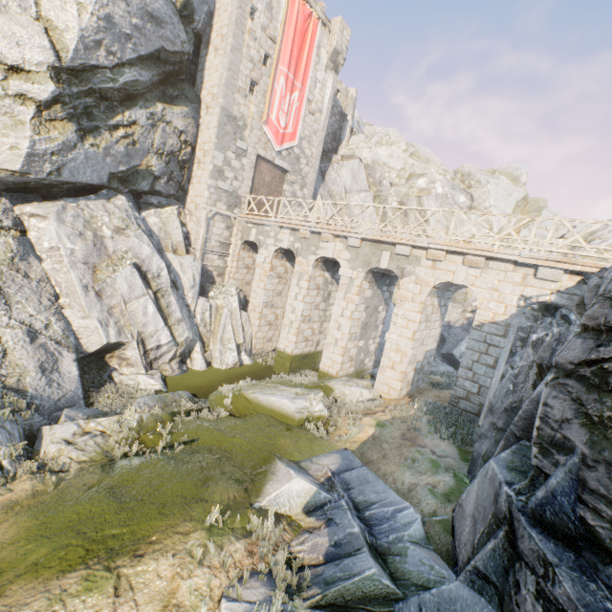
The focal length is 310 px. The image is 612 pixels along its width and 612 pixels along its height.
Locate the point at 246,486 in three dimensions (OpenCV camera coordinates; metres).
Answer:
(-1.39, 4.20, 7.13)

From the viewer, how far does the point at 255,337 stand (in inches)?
725

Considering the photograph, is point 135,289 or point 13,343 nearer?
point 13,343

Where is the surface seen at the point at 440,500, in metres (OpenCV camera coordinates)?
(3.29, 4.77, 7.50)

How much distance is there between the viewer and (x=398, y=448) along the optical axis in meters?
9.28

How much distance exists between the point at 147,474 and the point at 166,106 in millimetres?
17039

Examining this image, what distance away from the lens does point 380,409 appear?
11914 millimetres

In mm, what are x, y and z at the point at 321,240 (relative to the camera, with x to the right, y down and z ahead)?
(797, -3310, 15461)

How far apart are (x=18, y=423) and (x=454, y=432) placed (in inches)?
526

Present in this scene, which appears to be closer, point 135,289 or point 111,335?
point 111,335

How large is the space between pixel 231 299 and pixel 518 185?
103 ft

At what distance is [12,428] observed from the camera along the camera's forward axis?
8258 millimetres

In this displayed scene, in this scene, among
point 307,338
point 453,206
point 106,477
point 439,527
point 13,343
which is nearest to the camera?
point 439,527

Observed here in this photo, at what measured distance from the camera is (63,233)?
12000mm

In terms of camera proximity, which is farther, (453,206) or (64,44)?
(453,206)

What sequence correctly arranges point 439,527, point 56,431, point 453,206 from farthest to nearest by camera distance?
point 453,206
point 56,431
point 439,527

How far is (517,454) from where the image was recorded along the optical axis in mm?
5355

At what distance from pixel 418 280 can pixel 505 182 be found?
86.4 ft

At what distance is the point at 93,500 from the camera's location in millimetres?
6328

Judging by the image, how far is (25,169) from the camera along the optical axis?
10.8 m

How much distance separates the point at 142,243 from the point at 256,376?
8.51 meters

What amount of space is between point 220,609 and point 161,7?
21.4 metres

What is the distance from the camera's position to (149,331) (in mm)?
13688
